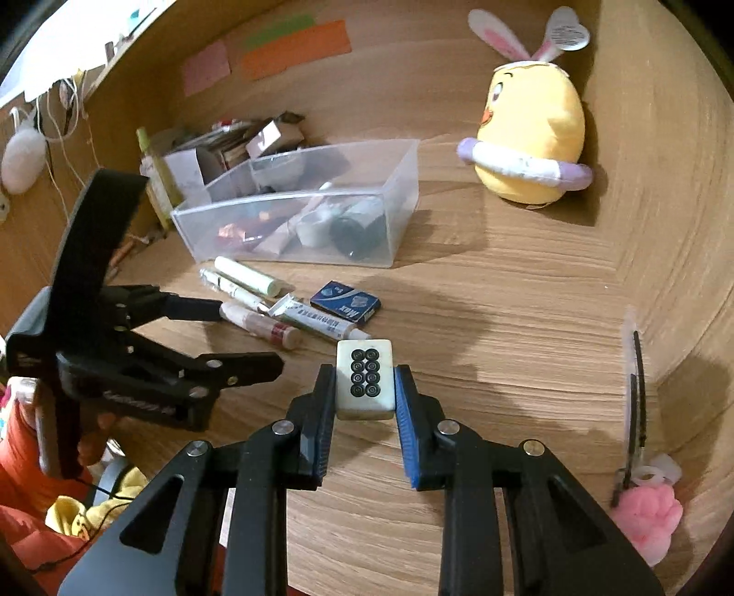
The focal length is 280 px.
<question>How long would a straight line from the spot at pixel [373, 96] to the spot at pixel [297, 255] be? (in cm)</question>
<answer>~29.8 cm</answer>
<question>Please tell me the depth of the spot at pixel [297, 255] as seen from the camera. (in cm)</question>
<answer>~25.9 cm</answer>
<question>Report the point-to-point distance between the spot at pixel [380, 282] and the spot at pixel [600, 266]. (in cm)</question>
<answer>~20.9 cm</answer>
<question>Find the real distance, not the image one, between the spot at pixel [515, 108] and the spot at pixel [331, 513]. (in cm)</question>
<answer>~34.5 cm</answer>
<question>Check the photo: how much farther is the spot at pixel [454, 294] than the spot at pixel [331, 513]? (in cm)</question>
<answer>~9.3 cm</answer>
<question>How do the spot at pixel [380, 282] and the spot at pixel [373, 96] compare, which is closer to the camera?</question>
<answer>The spot at pixel [380, 282]</answer>
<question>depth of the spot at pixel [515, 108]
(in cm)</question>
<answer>~19.6 cm</answer>
